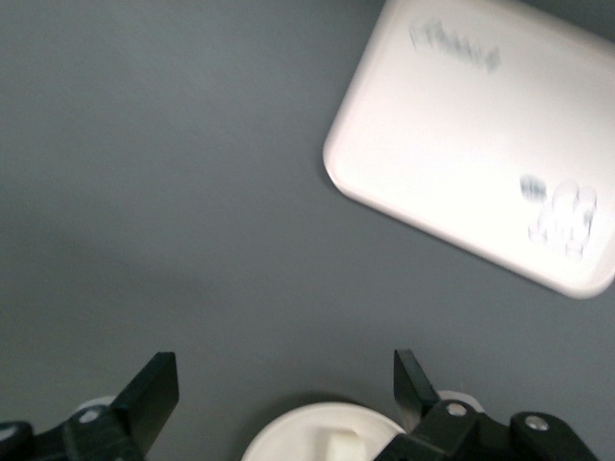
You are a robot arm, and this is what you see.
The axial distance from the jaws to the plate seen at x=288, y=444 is 206 millimeters.
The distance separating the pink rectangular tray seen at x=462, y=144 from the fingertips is 295 millimeters.
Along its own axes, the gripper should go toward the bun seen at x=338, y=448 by 40 millimeters to the right and 181 millimeters down.
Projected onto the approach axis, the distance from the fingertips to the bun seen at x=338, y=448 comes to 209 millimeters.
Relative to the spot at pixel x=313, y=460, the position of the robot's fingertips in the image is higher.
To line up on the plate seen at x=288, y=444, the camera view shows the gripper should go down.
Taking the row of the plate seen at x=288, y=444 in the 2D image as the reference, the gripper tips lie above it.
